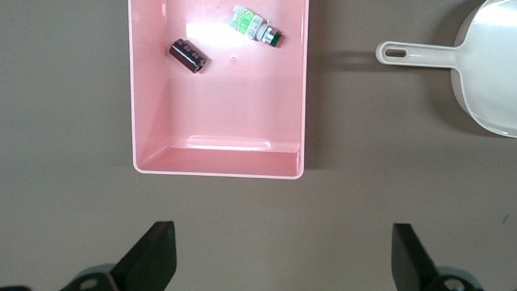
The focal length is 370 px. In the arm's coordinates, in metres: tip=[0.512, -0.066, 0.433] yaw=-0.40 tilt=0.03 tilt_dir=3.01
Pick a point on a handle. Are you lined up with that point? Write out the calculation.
Handle: pixel (428, 59)
Going straight down, the gripper lands at: (309, 118)
Error right in the image: about 0.171 m
Error up in the image: about 0.091 m
Image right, in the arm's axes = (cos(yaw), sin(yaw)) = (cos(-0.40), sin(-0.40)) = (0.921, -0.389)
Image up, in the arm's axes = (-sin(yaw), cos(yaw)) = (0.389, 0.921)
Move = error right * image right + error up * image up = 0.171 * (0.921, -0.389) + 0.091 * (0.389, 0.921) = (0.193, 0.017) m
Target = tip + move = (0.512, -0.066) + (0.193, 0.017) = (0.705, -0.049) m
Length of the move = sqrt(0.193^2 + 0.017^2) = 0.194 m
Lined up (within 0.02 m)? 0.194 >= 0.02, so no
